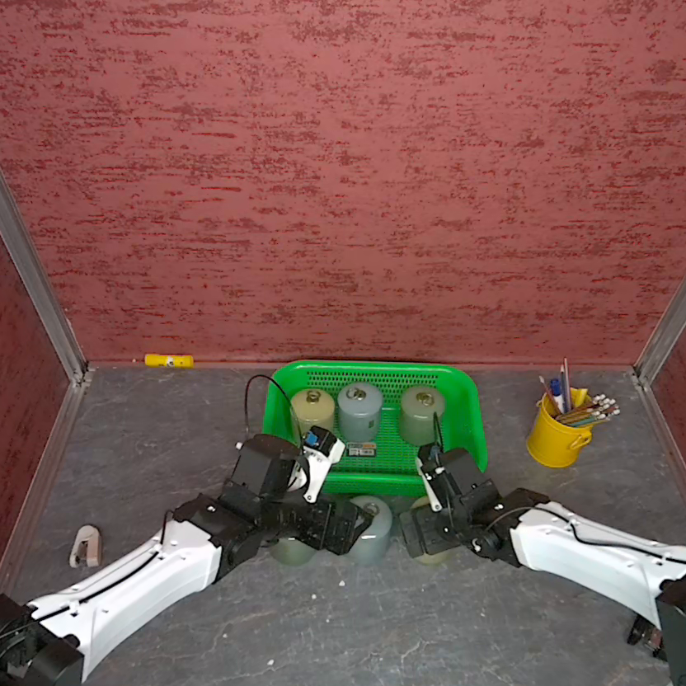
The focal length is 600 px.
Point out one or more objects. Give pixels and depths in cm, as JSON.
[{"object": "small beige clip object", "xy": [86, 539], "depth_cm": 96.0}, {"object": "yellow glue stick", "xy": [173, 360], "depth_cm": 124.7}]
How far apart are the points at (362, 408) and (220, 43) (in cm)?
58.3
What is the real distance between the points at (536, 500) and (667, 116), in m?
0.639
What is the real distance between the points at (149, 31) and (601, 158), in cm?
68.2
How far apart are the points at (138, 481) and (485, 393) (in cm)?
68.5
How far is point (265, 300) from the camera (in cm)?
113.9
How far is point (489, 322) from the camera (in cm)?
119.3
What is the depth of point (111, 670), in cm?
84.9
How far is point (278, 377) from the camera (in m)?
1.096
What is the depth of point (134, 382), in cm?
120.5
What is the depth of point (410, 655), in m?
0.868
